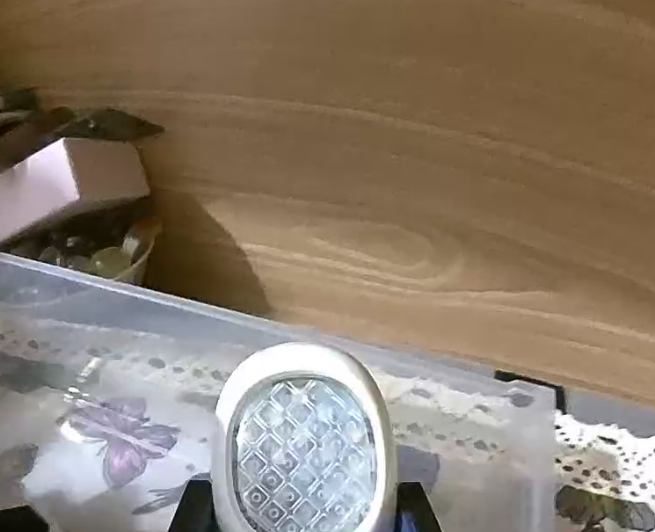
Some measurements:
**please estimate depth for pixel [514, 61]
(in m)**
0.235 m.

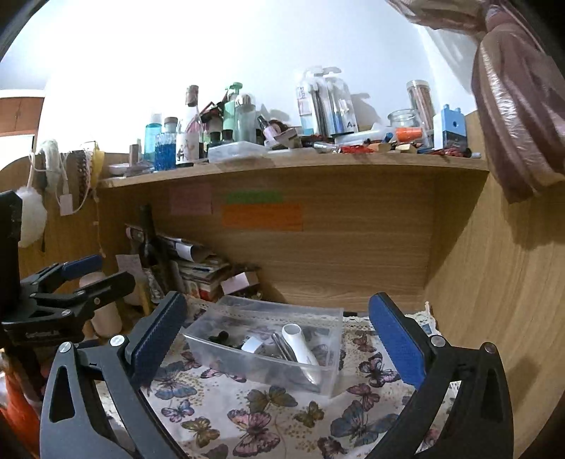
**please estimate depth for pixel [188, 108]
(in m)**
0.342 m.

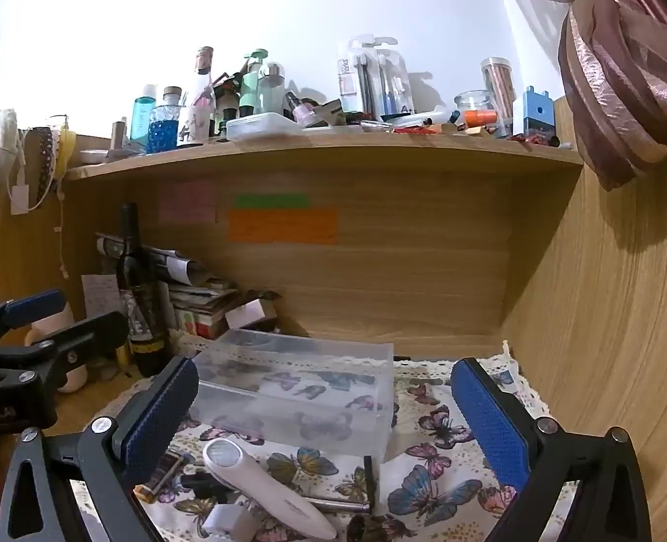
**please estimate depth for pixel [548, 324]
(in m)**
0.332 m.

